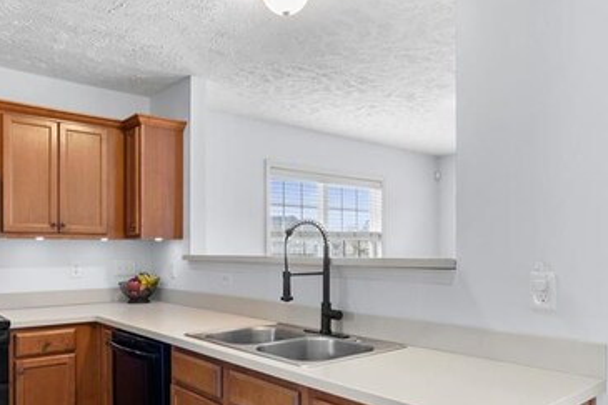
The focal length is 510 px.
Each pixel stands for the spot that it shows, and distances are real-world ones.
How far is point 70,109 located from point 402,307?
2.82 meters

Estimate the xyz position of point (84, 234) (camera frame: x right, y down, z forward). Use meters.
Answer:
(-1.47, 0.22, 3.34)

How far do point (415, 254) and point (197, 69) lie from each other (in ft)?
14.0

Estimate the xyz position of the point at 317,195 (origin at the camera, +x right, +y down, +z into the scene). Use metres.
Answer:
(0.13, -0.06, 5.47)

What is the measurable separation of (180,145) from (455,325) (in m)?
2.41

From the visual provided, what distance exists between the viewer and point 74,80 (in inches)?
144

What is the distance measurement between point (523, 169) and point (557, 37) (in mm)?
430

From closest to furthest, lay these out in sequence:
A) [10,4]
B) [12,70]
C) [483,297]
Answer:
[483,297] → [10,4] → [12,70]

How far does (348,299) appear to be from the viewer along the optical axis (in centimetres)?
234

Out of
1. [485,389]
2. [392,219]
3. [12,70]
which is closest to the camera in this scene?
[485,389]

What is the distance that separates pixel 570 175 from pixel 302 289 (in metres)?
1.31

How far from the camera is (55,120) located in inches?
129

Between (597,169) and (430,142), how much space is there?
14.8 feet

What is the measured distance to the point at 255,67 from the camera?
11.5 feet

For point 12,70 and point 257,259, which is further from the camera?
point 12,70

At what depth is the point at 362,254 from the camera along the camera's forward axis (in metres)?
5.98

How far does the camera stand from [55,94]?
11.8ft

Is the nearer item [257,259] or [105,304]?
[257,259]

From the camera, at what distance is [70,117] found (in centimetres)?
334

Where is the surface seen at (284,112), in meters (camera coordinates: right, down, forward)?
(-0.19, -0.79, 4.67)

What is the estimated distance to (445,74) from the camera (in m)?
3.73

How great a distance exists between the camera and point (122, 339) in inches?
104

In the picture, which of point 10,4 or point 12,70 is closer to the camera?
point 10,4
